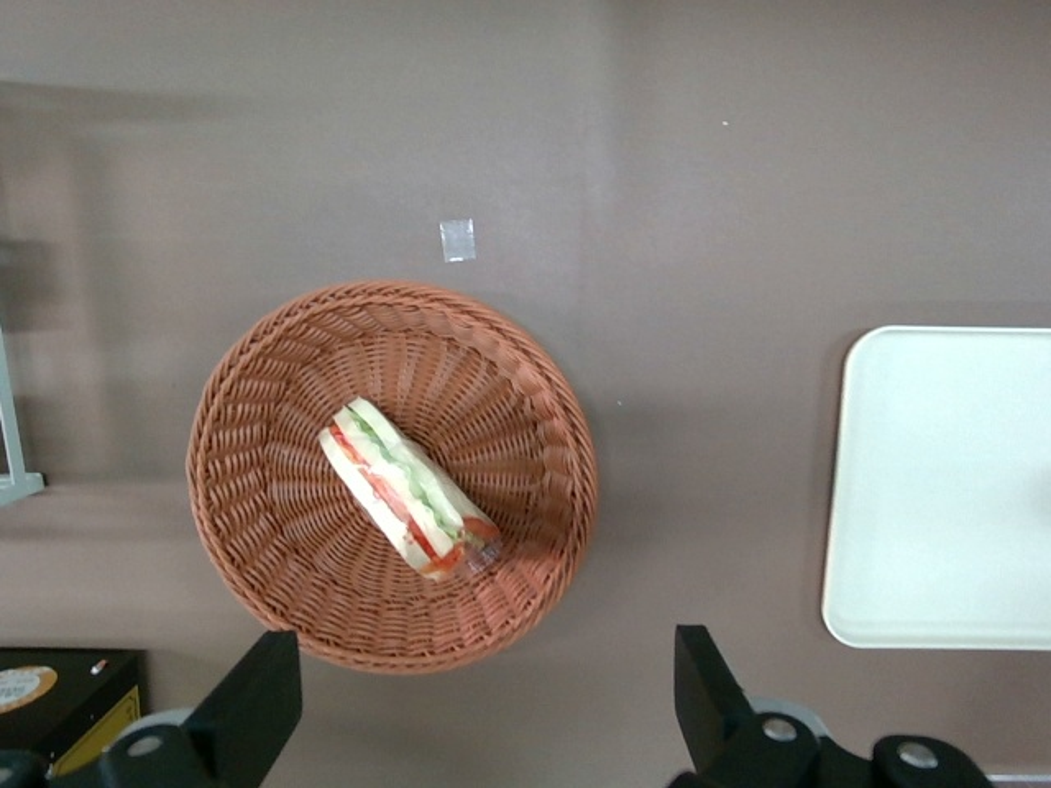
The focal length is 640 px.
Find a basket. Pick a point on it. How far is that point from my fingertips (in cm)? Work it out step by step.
Where the fingertips would meet: at (483, 607), depth ≈ 16.3 cm
Basket: at (457, 376), depth ≈ 48.9 cm
Ahead = object depth - fingertip depth = 48.9 - 16.3 = 32.6 cm
Right of the fingertips ≈ -4.4 cm
Down from the fingertips ≈ -7.3 cm
Distance = sqrt(ahead^2 + right^2 + down^2) = sqrt(32.6^2 + (-4.4)^2 + (-7.3)^2) = 33.7 cm
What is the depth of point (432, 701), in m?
0.55
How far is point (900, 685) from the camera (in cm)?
54.2
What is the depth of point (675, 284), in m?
0.49
